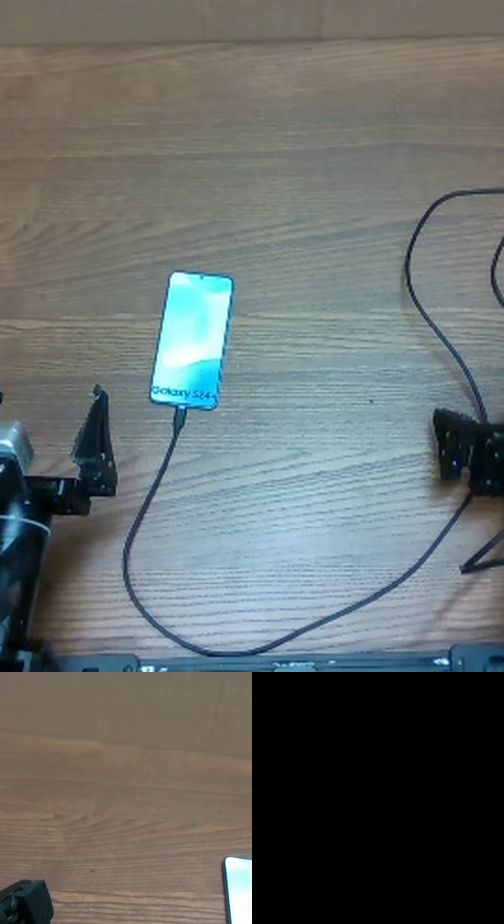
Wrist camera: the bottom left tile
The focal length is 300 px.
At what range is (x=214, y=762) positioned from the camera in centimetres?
57.2

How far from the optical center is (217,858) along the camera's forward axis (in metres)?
0.346

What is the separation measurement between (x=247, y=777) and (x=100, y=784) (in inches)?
10.64

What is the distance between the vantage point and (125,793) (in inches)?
18.00

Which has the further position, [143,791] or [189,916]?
[143,791]

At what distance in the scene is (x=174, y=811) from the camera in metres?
0.424

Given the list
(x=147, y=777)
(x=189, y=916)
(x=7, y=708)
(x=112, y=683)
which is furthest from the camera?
(x=7, y=708)

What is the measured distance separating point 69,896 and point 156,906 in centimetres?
8.3

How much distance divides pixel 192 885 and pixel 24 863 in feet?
0.580

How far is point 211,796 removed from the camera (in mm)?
466

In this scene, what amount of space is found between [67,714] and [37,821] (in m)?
0.276

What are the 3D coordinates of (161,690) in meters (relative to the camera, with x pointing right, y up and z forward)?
(0.068, 0.203, 0.557)

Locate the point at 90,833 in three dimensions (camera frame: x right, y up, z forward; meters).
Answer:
(-0.041, -0.043, 0.376)

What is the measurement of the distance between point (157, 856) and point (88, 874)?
0.078 m

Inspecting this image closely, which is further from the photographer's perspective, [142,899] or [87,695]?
[87,695]

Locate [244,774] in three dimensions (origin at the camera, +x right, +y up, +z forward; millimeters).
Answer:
(223, 43, 534)

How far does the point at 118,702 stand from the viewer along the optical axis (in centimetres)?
57.6

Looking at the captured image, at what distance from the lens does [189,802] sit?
0.447m

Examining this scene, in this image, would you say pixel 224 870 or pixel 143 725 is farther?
pixel 143 725

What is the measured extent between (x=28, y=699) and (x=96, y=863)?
0.384m

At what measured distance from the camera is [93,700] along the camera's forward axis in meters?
0.579

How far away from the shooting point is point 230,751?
0.607m

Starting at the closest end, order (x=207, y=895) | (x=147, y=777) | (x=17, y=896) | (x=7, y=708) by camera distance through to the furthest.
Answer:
(x=17, y=896) < (x=207, y=895) < (x=147, y=777) < (x=7, y=708)
